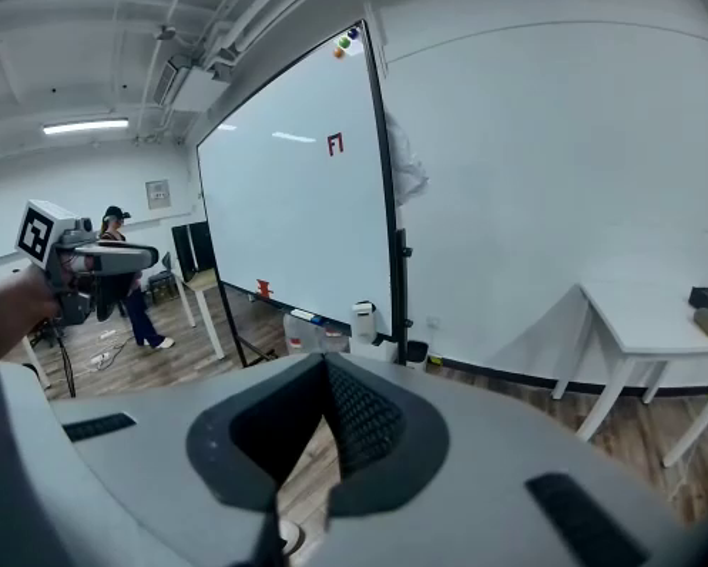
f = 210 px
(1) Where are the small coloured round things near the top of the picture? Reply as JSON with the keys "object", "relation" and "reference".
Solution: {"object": "small coloured round things", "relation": "on", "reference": "top right corner of the whiteboard"}
(2) Work out whether pixel (462, 279) or pixel (158, 160) is the more distant one.
Solution: pixel (158, 160)
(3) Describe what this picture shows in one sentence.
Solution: A wide-angle view over a gripper's jaws shows a white-walled room with a large whiteboard on a stand, white tables, a hand holding another device with a black-and-white marker on it, and a person in a dark cap in the background.
(4) Distance from camera: which is greater, the box at pixel (361, 322) or pixel (395, 91)?
Solution: pixel (395, 91)
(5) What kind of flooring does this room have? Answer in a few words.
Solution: Wood-look planks
